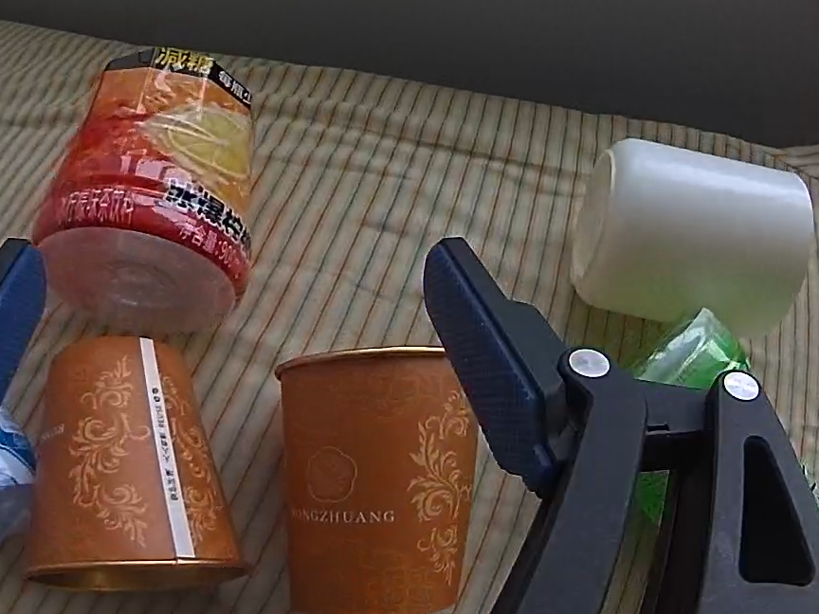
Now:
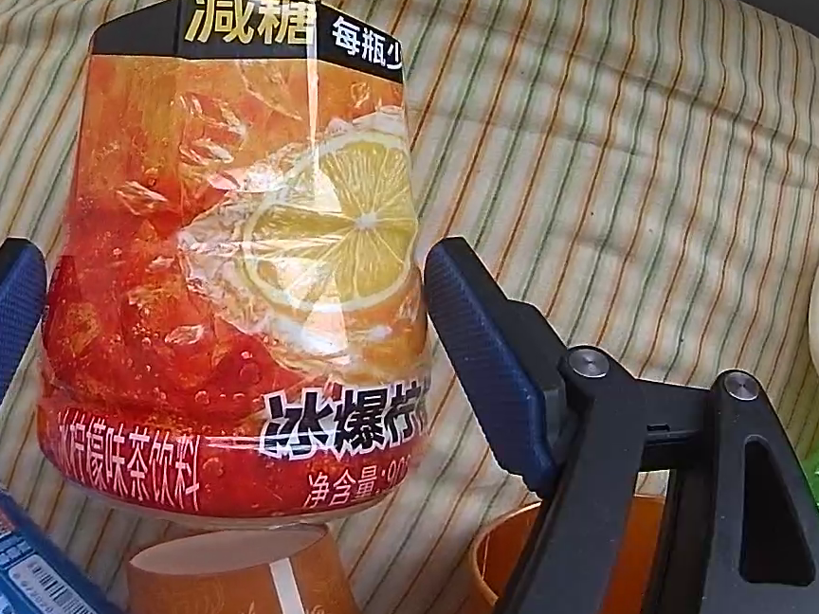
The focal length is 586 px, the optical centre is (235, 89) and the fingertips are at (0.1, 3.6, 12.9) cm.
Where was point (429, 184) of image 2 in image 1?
[268, 194]
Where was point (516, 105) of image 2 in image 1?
[324, 156]
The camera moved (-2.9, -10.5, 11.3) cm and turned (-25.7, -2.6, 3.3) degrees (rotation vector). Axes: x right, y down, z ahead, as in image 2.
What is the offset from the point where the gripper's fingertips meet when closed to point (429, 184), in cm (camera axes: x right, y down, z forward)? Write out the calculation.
Match in image 1: (268, 194)
Lens distortion: small
Corrected for the turn = (268, 194) rotated by (25.7, 2.6, -3.3) degrees = (295, -77)
Shift in y = -77 - 184 = -261 px
Pixels from centre = -77 - 89 = -166 px
Depth = (focal length · move down - pixels from centre · move ahead) / shift = (586 · (-10.5) - (-166) · 11.3) / (-261) = (-6153 - (-1875.8)) / (-261) = -4277.2 / (-261) = 16.4 cm
Right of the camera ≈ 5.7 cm
Down from the camera ≈ 2.8 cm
Offset = (right, down, depth) - fingertips = (5.7, 2.8, 16.4) - (0.1, 3.6, 12.9) = (5.6, -0.8, 3.5) cm
Between the fingers? no
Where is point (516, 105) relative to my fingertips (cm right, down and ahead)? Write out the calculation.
Match in image 1: (324, 156)
Lens distortion: significant, but it mostly cancels in the depth
Corrected for the turn = (324, 156) rotated by (25.7, 2.6, -3.3) degrees = (353, -122)
Shift in y = -122 - 105 = -227 px
Pixels from centre = -122 - 89 = -211 px
Depth = (focal length · move down - pixels from centre · move ahead) / shift = (586 · (-10.5) - (-211) · 11.3) / (-227) = (-6153 - (-2384.3)) / (-227) = -3768.7 / (-227) = 16.6 cm
Right of the camera ≈ 8.7 cm
Down from the camera ≈ 0.5 cm
Offset = (right, down, depth) - fingertips = (8.7, 0.5, 16.6) - (0.1, 3.6, 12.9) = (8.6, -3.1, 3.7) cm
Between the fingers? no
